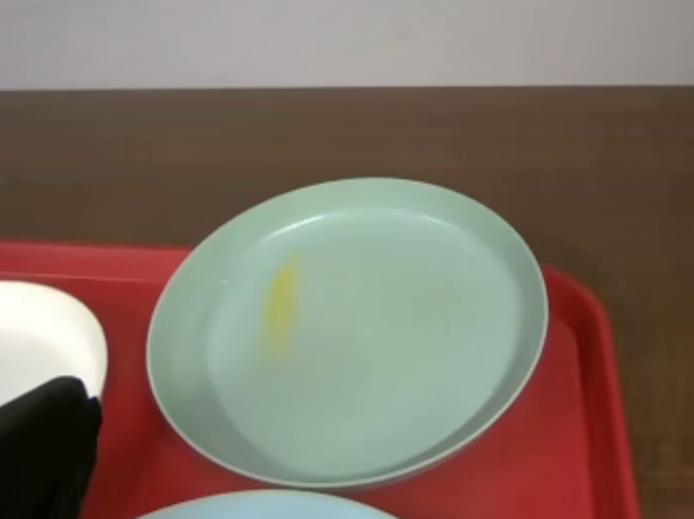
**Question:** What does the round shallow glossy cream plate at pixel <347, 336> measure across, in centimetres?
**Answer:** 18.5

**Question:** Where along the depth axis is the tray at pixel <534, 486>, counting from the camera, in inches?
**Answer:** 10.7

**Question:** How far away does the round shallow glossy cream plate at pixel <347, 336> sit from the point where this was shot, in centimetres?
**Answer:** 33.8

